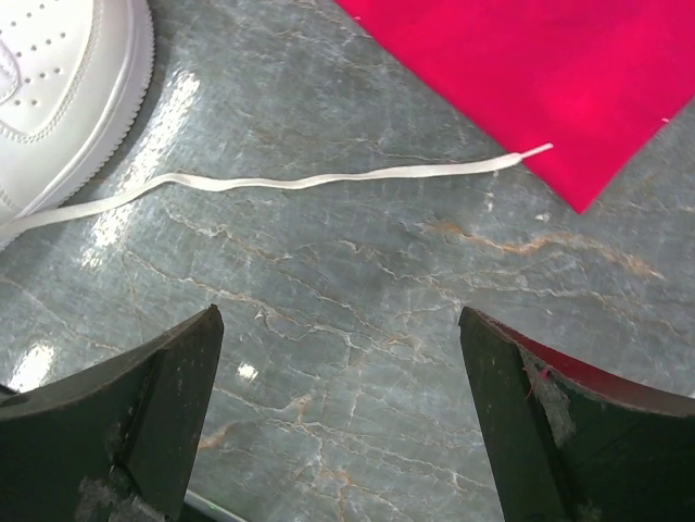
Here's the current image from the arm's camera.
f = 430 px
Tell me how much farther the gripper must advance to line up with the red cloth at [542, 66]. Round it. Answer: ~17cm
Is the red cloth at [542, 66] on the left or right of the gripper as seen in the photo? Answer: right
